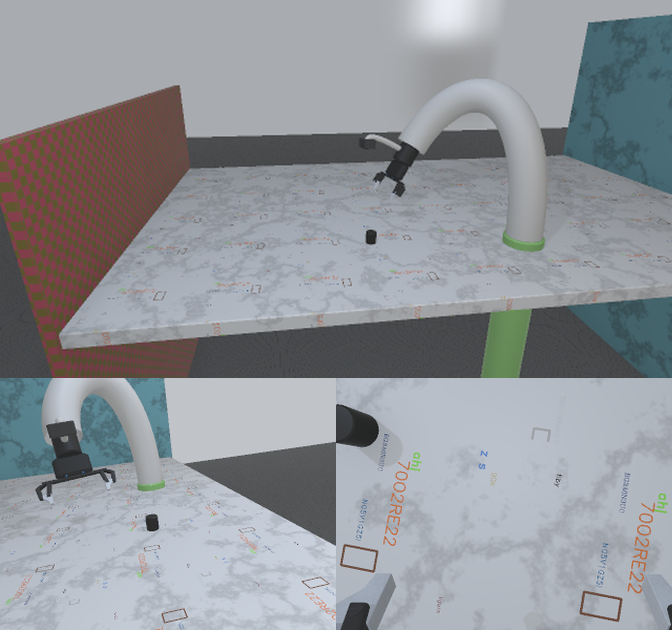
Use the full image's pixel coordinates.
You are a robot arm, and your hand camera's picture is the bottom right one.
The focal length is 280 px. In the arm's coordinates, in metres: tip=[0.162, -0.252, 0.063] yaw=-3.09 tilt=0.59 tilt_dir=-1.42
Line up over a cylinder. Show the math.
Cylinder: pixel (348, 426)
Where the gripper would land: (525, 540)
Gap right in the image ≈ -0.111 m
Gap up in the image ≈ 0.076 m
Image right, in the arm's axes = (cos(yaw), sin(yaw)) = (cos(-3.09), sin(-3.09)) = (-0.999, -0.052)
Image up, in the arm's axes = (-sin(yaw), cos(yaw)) = (0.052, -0.999)
Move = gap right × image right + gap up × image up = -0.111 × (-0.999, -0.052) + 0.076 × (0.052, -0.999) = (0.115, -0.070) m
New position = tip + move = (0.162, -0.252) + (0.115, -0.070) = (0.277, -0.322) m
Distance to move = √(0.115² + (-0.070)²) = 0.135 m
Lined up to begin with (within 0.02 m)? 0.135 ≥ 0.02, so no
